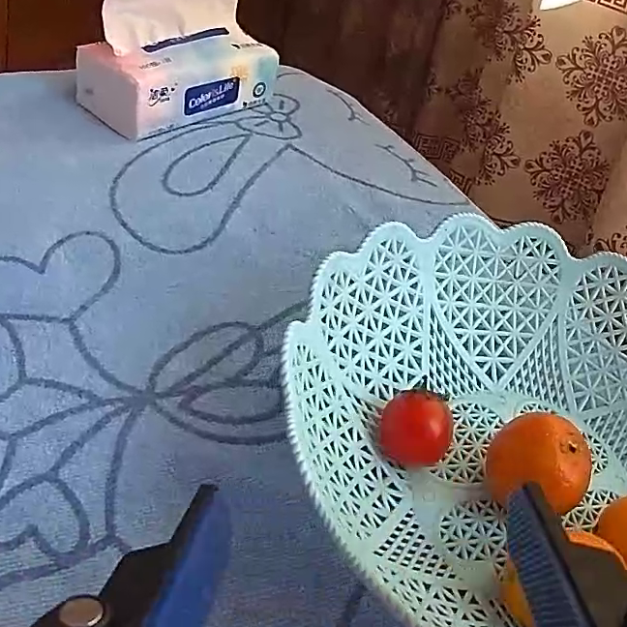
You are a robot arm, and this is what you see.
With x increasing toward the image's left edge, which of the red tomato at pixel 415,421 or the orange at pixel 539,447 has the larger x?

the red tomato

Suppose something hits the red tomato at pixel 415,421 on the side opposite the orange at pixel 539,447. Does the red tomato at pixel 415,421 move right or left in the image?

right

